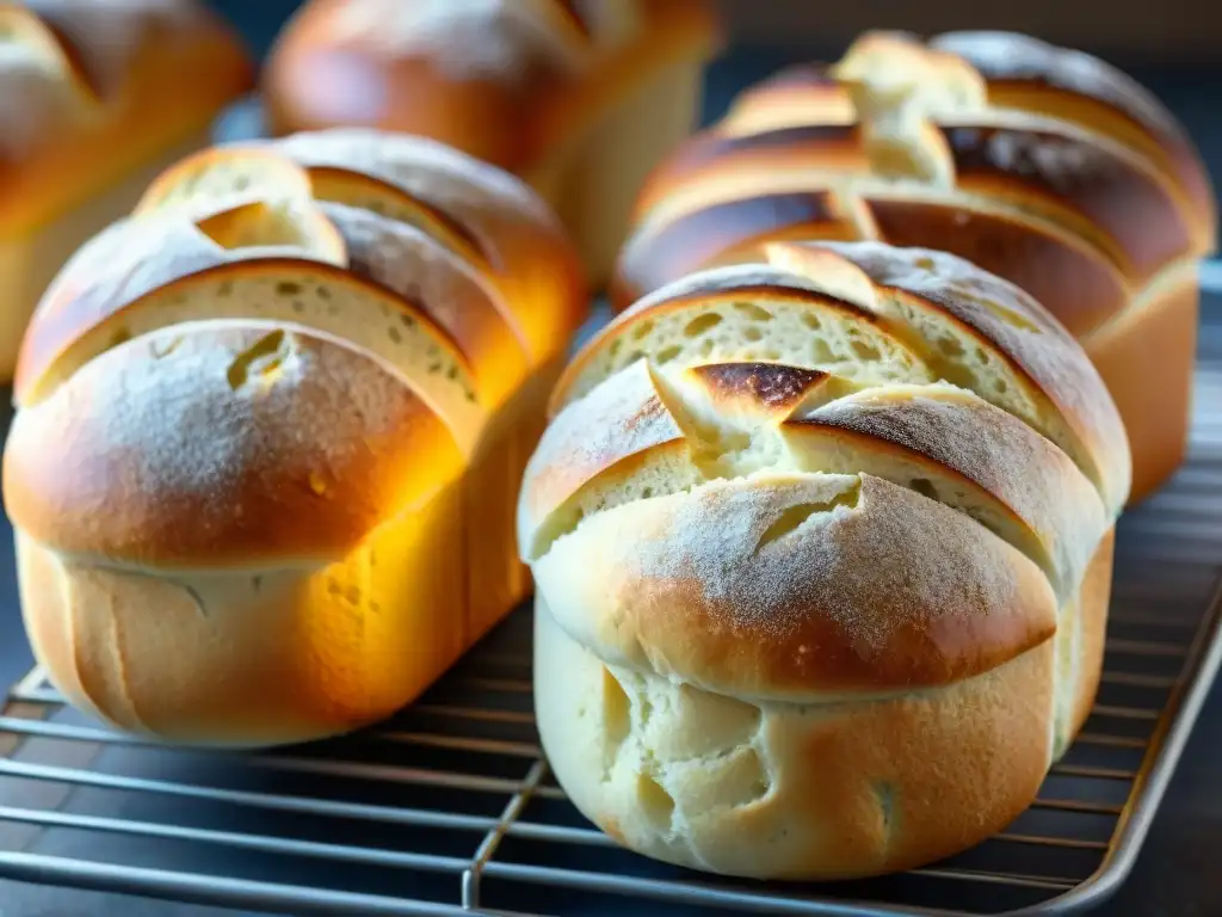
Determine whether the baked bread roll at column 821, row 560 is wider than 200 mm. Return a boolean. false
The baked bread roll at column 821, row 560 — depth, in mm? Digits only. 514
